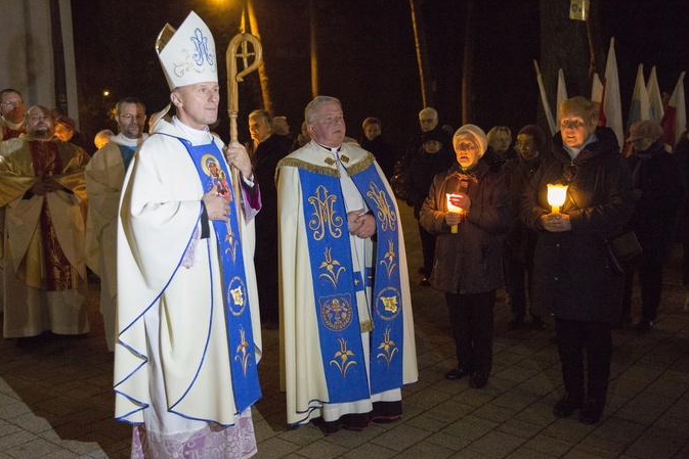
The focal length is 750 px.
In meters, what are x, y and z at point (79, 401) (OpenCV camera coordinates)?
(-2.04, 1.32, 5.79)

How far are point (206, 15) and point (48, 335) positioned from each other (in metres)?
16.6

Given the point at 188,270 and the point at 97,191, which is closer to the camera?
the point at 188,270

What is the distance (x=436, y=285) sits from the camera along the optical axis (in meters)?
5.85

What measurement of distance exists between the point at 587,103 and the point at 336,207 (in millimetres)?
1796

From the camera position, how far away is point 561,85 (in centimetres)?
814

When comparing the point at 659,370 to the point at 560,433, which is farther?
the point at 659,370

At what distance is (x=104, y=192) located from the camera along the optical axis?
6496mm

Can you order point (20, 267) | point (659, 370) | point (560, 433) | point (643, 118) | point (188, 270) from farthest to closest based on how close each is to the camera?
point (643, 118)
point (20, 267)
point (659, 370)
point (560, 433)
point (188, 270)

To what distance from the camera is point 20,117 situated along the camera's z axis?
8.14 metres

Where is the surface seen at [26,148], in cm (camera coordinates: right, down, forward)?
(-309, -78, 734)

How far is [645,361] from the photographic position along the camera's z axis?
636 centimetres

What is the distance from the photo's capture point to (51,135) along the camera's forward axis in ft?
24.8

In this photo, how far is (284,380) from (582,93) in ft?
17.2

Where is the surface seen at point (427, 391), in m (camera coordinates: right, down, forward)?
(0.64, 1.25, 5.78)

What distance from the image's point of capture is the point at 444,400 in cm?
556

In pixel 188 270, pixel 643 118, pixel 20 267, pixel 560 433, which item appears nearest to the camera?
pixel 188 270

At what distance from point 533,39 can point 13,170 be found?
20873 mm

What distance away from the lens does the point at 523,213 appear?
17.4 ft

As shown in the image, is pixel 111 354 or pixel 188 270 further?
pixel 111 354

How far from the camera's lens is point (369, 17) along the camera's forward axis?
25.4 metres

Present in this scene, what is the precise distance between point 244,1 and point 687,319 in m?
15.1

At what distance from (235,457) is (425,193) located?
5.33m
